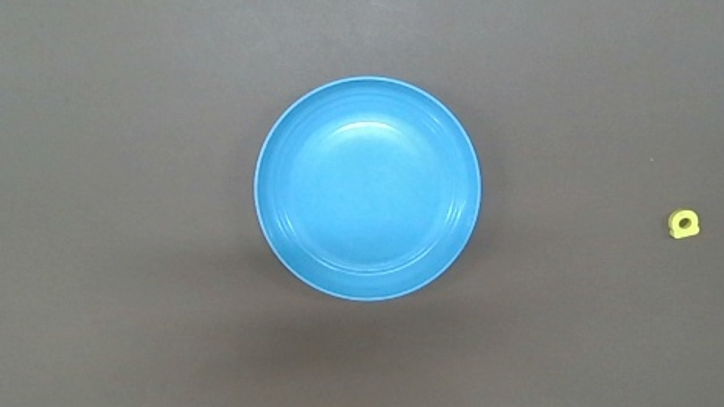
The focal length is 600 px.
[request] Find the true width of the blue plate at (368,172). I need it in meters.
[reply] around 0.195m
